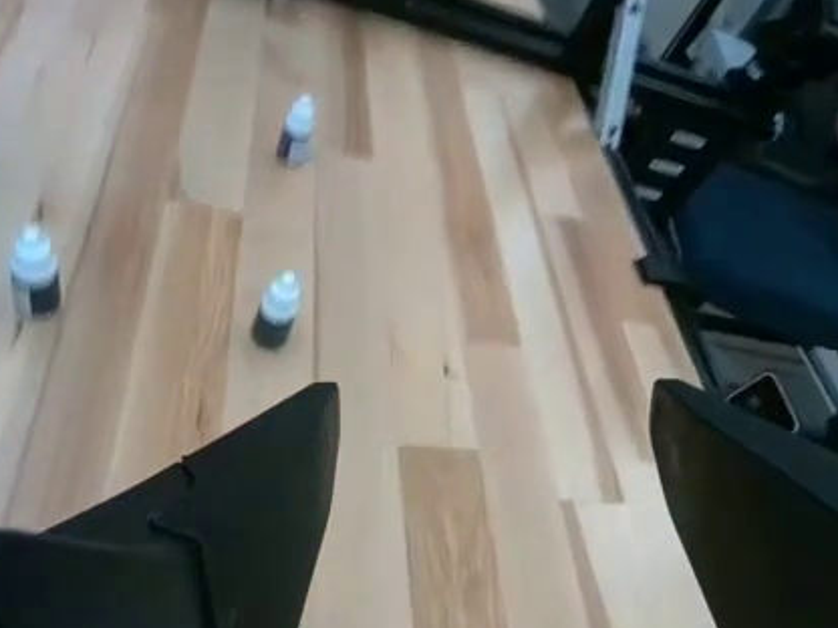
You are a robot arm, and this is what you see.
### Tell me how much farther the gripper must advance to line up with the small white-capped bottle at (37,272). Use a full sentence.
In the pointing direction, the distance still to close between the jaws and the small white-capped bottle at (37,272) is 17.7 cm.

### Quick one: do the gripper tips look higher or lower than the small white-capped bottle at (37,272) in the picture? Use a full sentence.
The gripper tips are lower in the picture.

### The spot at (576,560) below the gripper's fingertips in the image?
Yes.

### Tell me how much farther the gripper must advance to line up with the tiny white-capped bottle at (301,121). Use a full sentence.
In the pointing direction, the distance still to close between the jaws and the tiny white-capped bottle at (301,121) is 34.0 cm.

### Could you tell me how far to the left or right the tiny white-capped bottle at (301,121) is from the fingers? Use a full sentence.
The off-center distance of the tiny white-capped bottle at (301,121) from the gripper centerline is 10.2 cm left.

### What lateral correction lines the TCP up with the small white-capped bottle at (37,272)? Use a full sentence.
The arm's lateral step to align the jaws with the small white-capped bottle at (37,272) is 19.0 cm left.

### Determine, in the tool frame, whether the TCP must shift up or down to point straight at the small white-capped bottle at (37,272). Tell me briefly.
Move the gripper down.

